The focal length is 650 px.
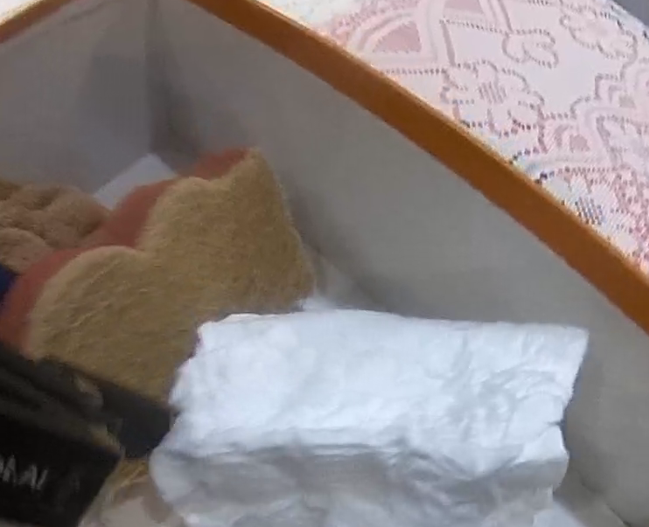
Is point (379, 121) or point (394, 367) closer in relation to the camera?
point (394, 367)

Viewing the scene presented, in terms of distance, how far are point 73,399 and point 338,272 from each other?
0.14 metres

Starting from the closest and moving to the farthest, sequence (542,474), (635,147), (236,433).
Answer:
1. (542,474)
2. (236,433)
3. (635,147)

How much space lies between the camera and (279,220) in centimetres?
23.7

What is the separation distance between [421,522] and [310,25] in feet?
1.03

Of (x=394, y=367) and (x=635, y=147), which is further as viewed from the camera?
(x=635, y=147)

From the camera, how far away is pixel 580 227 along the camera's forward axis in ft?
0.54

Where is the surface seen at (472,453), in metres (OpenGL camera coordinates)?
(0.032, -0.041, -0.135)

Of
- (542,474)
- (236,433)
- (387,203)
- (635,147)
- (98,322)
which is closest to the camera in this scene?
(542,474)

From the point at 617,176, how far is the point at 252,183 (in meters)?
0.21

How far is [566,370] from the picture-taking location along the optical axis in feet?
0.55

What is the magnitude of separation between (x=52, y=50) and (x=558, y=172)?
0.25 meters

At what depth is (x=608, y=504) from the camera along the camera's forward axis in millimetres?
220

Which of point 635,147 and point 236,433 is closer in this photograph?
point 236,433

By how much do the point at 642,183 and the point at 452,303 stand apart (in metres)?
0.18

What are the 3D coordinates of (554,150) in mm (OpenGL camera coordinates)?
(120, 64, -335)

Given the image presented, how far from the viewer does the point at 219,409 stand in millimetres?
178

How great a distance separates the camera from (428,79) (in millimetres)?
358

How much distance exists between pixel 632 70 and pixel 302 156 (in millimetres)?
278

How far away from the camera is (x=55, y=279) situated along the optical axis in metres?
0.18

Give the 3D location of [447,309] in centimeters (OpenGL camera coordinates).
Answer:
(4.2, -1.5, -22.2)

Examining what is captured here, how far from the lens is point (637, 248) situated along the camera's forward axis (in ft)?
1.00

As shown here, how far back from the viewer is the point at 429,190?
19.7cm
